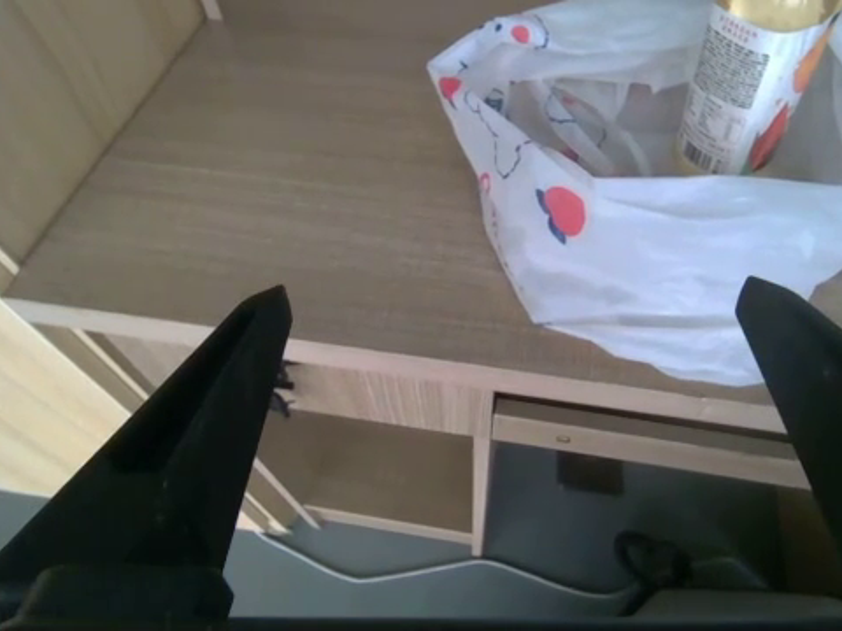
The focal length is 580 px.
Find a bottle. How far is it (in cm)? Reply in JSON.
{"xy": [767, 34], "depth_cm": 32.4}
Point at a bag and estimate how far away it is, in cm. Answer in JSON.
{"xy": [630, 244], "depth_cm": 28.2}
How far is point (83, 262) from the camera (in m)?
0.39
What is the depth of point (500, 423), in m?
0.45
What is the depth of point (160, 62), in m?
0.50
